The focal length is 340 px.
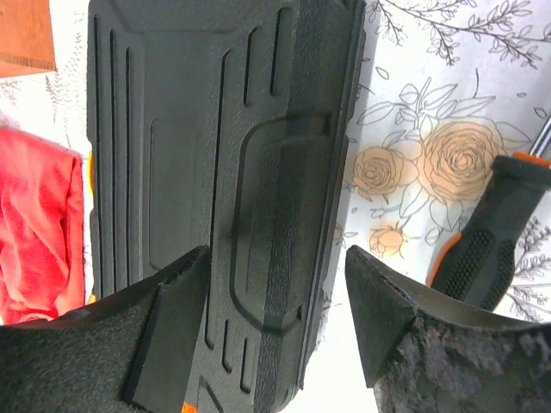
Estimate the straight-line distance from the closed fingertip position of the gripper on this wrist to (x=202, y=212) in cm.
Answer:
4.0

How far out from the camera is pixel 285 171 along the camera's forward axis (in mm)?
137

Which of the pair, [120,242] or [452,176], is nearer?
[452,176]

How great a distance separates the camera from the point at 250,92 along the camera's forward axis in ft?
0.444

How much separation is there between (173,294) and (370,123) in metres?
0.135

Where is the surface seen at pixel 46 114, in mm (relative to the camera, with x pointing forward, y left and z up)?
(321, 224, 92)

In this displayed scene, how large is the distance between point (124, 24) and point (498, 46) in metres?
0.173

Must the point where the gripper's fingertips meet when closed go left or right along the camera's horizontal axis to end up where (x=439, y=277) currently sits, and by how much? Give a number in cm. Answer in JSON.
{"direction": "right", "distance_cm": 7.4}

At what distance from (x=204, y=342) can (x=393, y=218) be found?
0.395 ft

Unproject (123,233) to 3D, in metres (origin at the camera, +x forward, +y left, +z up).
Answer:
(0.189, 0.087, -0.013)

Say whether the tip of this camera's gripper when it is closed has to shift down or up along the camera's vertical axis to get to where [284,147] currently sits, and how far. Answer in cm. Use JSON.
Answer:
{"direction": "up", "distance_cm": 4.4}

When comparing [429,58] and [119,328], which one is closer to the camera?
[119,328]

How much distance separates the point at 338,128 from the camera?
152 mm

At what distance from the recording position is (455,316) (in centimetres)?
7.1

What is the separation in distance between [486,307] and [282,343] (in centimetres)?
9.2

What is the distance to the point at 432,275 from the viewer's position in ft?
0.523

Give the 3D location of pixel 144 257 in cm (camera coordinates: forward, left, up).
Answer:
(18.6, 7.4, -2.6)

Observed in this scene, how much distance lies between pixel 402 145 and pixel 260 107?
8.2 cm

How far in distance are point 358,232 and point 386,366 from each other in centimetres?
10.7

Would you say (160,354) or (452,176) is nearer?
(160,354)

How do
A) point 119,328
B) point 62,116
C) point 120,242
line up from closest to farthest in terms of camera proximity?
point 119,328 → point 120,242 → point 62,116

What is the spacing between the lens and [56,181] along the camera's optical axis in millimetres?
297

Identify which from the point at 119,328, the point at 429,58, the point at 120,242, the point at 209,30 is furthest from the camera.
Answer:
the point at 120,242

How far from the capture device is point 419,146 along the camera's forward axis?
171 millimetres

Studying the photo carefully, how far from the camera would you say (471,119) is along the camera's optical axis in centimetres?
15.8

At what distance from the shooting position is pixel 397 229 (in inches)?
7.22

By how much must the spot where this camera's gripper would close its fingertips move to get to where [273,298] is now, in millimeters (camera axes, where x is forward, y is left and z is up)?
(3, 2, -21)
